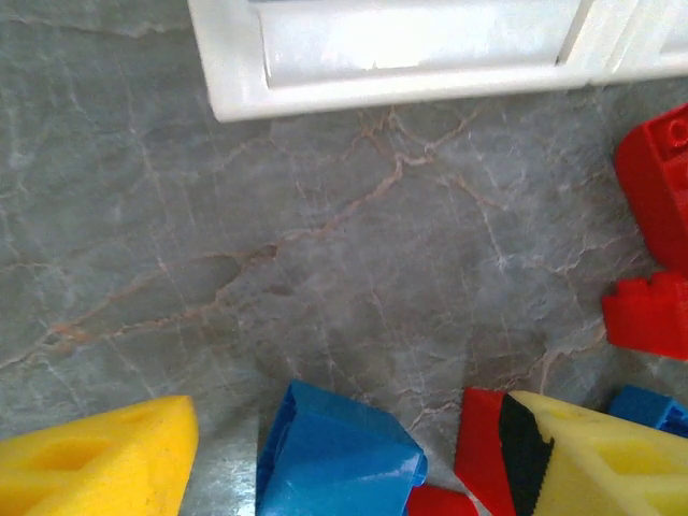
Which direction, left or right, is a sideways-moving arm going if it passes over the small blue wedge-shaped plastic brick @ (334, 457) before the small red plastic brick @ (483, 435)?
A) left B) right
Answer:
B
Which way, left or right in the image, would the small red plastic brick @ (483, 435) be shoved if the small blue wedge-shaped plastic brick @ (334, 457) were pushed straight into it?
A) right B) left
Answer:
A
